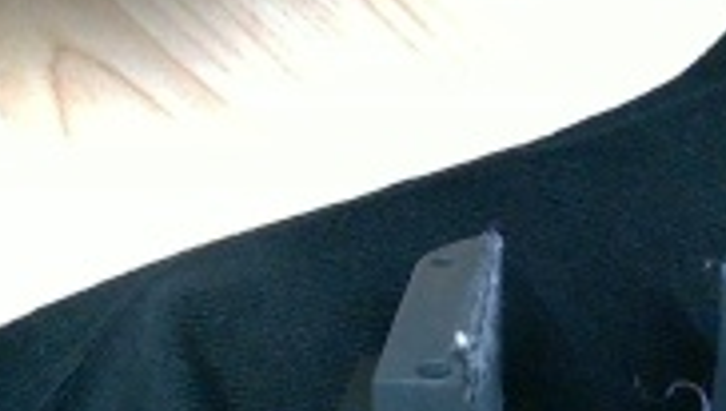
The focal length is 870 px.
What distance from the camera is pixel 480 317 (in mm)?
83

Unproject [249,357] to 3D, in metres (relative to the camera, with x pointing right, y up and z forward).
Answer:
(-0.012, -0.017, 0.102)

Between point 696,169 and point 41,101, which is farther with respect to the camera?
point 41,101

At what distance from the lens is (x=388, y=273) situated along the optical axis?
105 millimetres

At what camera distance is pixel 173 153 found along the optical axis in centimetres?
14.2

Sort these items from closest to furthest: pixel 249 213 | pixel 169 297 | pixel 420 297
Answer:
pixel 420 297, pixel 169 297, pixel 249 213

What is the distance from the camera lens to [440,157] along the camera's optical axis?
132mm

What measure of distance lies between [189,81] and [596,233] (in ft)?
0.247

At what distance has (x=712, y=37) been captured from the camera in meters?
0.141

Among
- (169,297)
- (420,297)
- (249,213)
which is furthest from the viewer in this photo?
(249,213)

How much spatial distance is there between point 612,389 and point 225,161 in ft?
0.235

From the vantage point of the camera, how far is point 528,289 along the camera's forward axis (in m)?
0.103

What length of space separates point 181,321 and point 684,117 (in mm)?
71

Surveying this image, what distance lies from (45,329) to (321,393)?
3.3cm

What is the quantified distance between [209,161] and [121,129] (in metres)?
0.016

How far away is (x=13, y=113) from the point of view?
0.152 m

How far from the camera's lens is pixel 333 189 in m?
0.129

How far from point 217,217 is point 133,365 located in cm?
3.5

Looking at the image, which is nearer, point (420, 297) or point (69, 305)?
point (420, 297)

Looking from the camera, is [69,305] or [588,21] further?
[588,21]

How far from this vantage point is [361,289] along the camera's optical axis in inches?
4.12

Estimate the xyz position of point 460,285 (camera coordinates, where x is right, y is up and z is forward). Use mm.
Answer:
(10, -8, 87)

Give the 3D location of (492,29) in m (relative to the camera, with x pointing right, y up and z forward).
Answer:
(0.022, 0.030, 0.150)
